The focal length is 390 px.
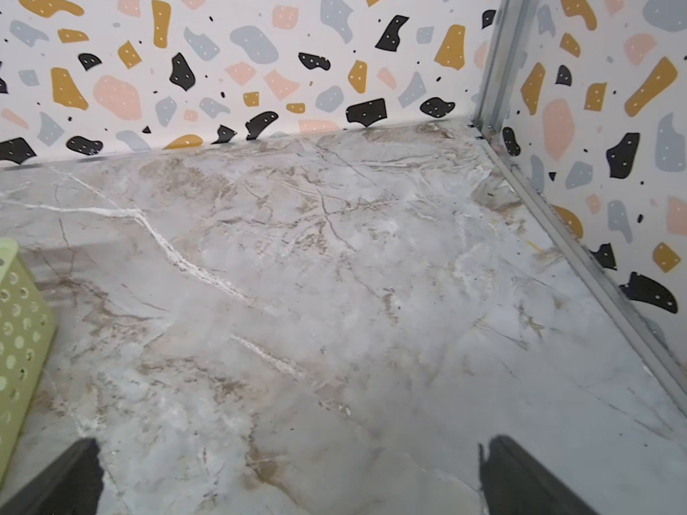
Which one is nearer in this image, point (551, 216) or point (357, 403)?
point (357, 403)

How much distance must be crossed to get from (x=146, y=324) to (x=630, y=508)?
34.4cm

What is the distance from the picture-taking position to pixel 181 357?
0.998ft

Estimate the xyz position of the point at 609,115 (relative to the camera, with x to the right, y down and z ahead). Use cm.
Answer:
(25.0, -12.9, 40.6)

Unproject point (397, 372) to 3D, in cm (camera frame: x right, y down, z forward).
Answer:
(3.7, 7.8, 30.3)

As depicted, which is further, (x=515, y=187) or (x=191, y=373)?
(x=515, y=187)

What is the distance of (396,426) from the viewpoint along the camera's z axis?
0.910 ft

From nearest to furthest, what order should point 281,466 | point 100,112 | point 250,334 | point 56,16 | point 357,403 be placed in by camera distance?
point 281,466 < point 357,403 < point 250,334 < point 56,16 < point 100,112

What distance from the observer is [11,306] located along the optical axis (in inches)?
9.99

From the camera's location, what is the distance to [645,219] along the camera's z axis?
38.4cm

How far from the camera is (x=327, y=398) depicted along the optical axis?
0.288 metres

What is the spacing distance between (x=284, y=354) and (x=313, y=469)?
80 mm

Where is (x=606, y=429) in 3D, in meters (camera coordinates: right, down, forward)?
(0.164, 0.101, 0.282)

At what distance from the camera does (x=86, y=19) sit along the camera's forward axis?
415 millimetres

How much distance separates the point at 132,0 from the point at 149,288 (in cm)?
31.9

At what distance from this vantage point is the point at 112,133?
1.669 ft

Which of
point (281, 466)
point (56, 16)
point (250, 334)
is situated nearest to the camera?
point (281, 466)

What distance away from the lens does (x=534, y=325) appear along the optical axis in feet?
1.087

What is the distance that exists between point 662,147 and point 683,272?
98 mm

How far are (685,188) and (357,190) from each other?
272 millimetres

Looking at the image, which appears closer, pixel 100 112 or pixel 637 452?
pixel 637 452

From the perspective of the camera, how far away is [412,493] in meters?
0.252

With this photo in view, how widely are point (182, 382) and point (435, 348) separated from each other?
0.194m
